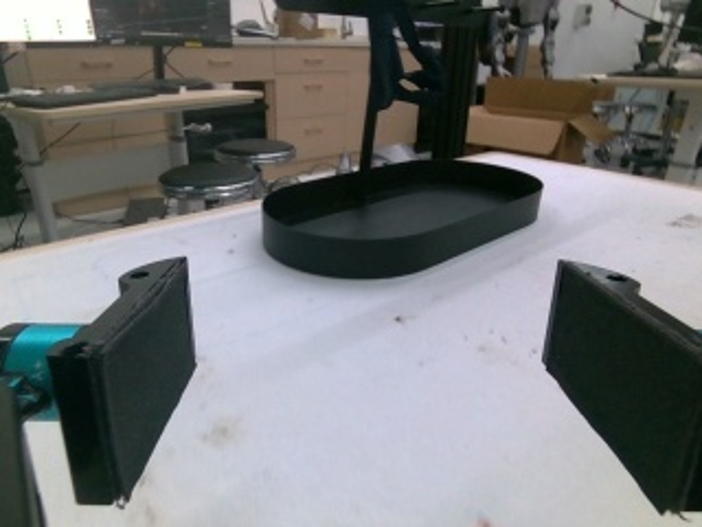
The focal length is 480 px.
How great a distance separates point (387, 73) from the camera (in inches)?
16.61

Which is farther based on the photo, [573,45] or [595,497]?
[573,45]

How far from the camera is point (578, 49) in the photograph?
12.146 ft

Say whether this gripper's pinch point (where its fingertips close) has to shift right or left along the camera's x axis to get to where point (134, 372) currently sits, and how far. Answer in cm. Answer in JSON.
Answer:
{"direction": "left", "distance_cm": 3.7}

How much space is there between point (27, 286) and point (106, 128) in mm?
2357

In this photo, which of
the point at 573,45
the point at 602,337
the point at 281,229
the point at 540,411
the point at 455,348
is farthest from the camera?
the point at 573,45

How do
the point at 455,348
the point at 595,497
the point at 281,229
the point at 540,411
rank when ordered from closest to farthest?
the point at 595,497, the point at 540,411, the point at 455,348, the point at 281,229

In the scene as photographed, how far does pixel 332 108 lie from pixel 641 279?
2818 millimetres

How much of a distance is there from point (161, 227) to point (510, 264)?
0.293m

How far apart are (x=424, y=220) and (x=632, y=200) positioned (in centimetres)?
24.8

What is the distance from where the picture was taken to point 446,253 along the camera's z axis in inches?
14.04

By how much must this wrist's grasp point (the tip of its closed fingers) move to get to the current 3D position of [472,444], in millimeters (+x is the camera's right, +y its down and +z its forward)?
(46, 66, 82)

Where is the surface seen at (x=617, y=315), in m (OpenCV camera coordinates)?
(0.046, 0.009, 0.084)

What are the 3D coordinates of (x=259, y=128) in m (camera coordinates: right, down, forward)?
(-0.521, -0.767, 2.680)

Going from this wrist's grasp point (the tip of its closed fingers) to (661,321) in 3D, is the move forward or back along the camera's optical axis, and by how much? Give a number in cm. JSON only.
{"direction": "back", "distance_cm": 3.7}

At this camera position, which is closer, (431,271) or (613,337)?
(613,337)

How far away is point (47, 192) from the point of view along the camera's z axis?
5.098ft

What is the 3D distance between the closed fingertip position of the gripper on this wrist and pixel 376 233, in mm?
300

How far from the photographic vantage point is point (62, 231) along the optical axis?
212.0 cm

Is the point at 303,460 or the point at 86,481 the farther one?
the point at 303,460

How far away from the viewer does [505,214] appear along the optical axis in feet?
1.326

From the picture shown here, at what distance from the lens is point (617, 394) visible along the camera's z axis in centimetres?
8.4

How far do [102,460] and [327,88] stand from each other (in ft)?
9.989

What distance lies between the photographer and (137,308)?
0.077m

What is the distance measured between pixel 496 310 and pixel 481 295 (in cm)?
2.2

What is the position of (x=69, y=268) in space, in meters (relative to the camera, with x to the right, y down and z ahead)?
(-0.204, 0.004, 0.331)

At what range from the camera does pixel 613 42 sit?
3567 millimetres
